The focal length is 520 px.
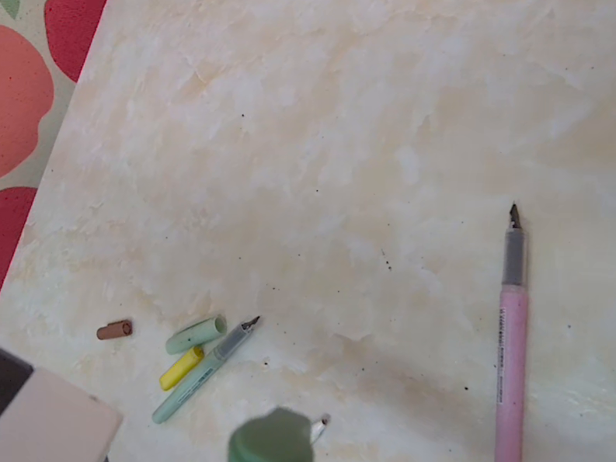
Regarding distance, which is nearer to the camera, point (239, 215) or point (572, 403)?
point (572, 403)

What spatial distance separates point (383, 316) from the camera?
312mm

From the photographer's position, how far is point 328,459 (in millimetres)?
311

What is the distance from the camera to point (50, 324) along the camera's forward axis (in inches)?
21.33

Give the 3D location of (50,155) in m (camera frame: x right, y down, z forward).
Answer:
(-0.366, -0.100, 0.705)

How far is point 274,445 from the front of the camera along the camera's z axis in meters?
0.073

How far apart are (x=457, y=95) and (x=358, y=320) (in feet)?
0.458

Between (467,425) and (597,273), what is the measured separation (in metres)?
0.092

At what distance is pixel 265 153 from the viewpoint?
407mm

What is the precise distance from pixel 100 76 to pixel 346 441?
1.657ft

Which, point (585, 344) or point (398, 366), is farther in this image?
point (398, 366)

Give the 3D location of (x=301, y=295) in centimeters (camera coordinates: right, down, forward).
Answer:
(-0.6, 4.0, 35.2)

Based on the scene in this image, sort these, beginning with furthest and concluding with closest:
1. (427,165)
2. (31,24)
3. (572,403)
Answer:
1. (31,24)
2. (427,165)
3. (572,403)

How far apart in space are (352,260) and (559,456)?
145mm

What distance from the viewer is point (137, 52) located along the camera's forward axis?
0.571m

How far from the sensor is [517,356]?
0.844ft

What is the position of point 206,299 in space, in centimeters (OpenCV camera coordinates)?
(-8.1, 5.0, 40.6)

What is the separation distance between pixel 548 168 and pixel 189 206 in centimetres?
28.4

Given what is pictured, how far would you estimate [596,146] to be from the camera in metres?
0.267

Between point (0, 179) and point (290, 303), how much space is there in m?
0.516

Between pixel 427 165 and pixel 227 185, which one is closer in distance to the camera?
pixel 427 165

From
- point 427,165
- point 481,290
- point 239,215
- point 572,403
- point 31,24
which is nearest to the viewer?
point 572,403

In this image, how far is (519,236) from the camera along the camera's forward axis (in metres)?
0.271
